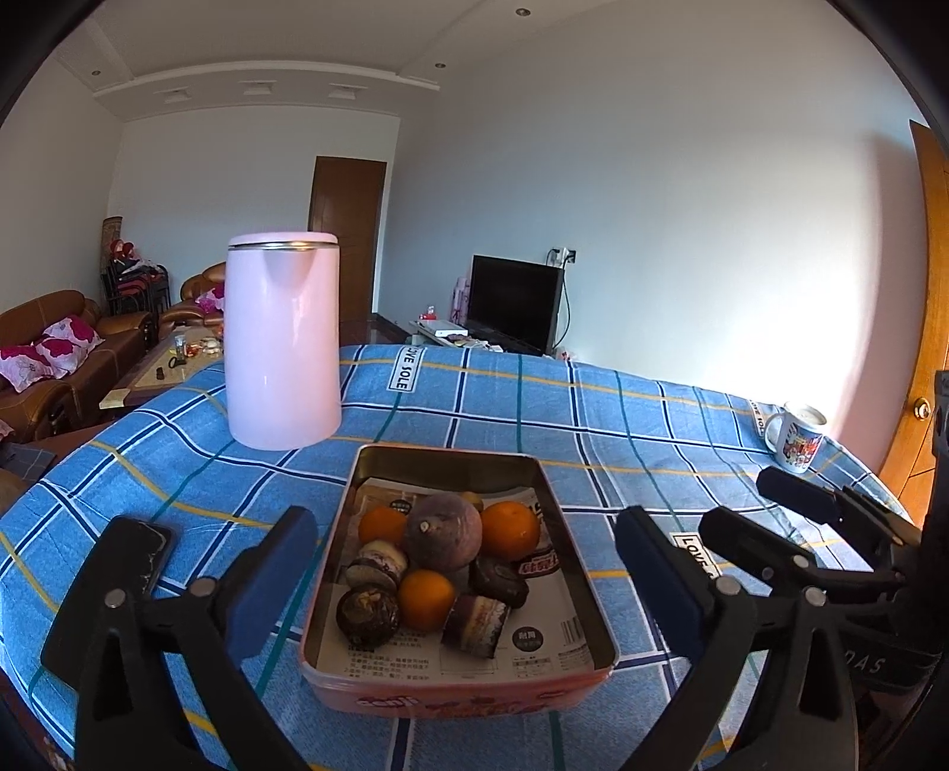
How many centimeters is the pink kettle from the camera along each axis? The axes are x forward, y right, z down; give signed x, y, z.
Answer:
(29.0, -16.5, -9.6)
